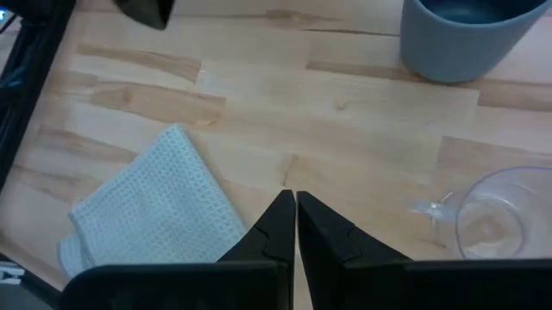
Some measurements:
Operator: The gripper must shift which way to line up with the blue-grey handled mug, left or right?
Robot: right
Operator: The blue-grey handled mug: how far above or below the gripper axis, as the wrist camera sees it? I need it in metres. Round it. Just the number. Use signs: + is up.
Robot: 0.06
Operator: Is the blue-grey handled mug beyond where the jaws end up after a 0.2 m advance along their pointing direction?
Robot: no
